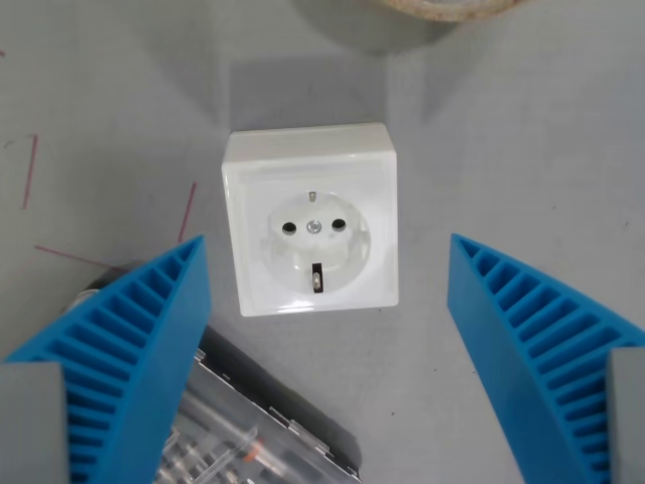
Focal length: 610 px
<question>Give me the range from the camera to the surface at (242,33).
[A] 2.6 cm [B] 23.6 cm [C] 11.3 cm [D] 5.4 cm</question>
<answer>B</answer>
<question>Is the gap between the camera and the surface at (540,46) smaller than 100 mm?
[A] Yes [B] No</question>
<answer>B</answer>
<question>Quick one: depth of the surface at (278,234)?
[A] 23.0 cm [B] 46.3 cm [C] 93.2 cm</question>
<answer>A</answer>
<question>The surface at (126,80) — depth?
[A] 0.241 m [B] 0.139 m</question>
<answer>A</answer>
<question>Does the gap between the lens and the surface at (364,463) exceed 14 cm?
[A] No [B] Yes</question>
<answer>B</answer>
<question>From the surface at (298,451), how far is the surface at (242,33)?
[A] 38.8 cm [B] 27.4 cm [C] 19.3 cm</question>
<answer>C</answer>
